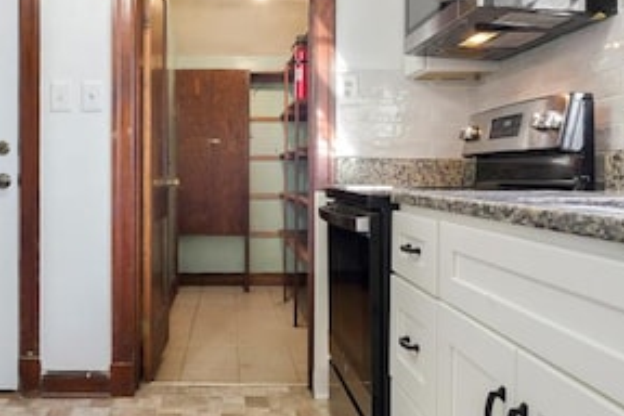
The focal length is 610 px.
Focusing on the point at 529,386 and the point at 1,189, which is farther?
the point at 1,189

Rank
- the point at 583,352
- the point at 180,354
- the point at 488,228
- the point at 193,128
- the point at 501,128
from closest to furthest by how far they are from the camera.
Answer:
the point at 583,352 → the point at 488,228 → the point at 501,128 → the point at 180,354 → the point at 193,128

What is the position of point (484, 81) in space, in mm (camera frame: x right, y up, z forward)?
(661, 506, 2535)

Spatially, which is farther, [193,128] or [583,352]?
[193,128]

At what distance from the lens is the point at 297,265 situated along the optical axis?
3.71m

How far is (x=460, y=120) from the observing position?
2637 millimetres

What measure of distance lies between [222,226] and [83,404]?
2.58m

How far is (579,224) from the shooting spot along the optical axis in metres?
0.81

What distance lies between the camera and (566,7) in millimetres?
1671

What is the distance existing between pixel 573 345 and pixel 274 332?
2849 mm

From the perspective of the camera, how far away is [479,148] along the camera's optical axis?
204 cm

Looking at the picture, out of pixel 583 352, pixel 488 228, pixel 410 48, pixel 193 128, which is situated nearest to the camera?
pixel 583 352

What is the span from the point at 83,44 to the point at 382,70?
4.09 feet

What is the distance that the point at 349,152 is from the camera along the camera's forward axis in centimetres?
260

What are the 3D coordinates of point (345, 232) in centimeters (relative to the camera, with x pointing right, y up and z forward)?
(9, -7, 189)

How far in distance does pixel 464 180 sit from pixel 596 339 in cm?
185

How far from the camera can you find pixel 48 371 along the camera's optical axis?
7.96ft

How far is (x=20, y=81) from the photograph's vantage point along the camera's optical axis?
2.36 m

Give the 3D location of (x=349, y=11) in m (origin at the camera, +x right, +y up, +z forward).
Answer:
(0.14, 0.82, 2.58)

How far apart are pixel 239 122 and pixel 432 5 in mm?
2979

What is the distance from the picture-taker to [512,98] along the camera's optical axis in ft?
7.39

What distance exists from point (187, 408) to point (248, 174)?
2.70 metres
